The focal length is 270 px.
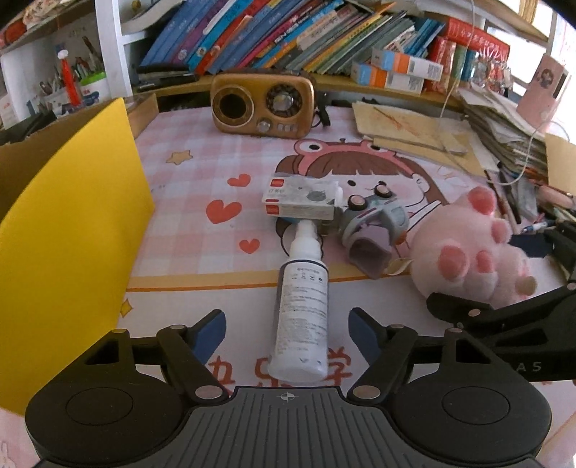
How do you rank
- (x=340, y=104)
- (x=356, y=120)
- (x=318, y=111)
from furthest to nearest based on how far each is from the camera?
1. (x=340, y=104)
2. (x=356, y=120)
3. (x=318, y=111)

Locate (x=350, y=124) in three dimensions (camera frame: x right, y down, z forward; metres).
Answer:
(0.096, -0.194, 0.380)

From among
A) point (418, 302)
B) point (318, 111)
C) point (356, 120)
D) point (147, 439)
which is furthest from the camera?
point (356, 120)

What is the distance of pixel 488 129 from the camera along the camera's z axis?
0.352 meters

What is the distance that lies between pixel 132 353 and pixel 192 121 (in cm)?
40.1

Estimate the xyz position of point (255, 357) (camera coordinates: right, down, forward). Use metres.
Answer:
(-0.021, 0.068, 0.158)

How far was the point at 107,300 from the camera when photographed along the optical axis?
15.4 cm

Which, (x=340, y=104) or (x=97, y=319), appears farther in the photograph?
(x=340, y=104)

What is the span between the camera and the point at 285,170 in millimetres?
288

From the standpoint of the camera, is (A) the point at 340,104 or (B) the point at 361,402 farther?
(A) the point at 340,104

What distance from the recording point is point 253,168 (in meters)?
0.288

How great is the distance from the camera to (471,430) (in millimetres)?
39

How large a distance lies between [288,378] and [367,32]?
583mm

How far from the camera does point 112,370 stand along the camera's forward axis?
6.0 cm

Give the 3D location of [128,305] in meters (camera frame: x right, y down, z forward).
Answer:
(-0.121, 0.043, 0.174)

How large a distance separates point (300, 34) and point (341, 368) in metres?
0.548

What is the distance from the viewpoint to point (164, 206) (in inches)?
9.63

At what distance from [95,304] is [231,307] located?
95 millimetres

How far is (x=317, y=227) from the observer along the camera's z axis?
0.675 feet

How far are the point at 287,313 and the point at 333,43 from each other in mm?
523

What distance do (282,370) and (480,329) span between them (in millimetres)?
107

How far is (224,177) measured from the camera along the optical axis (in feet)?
0.906
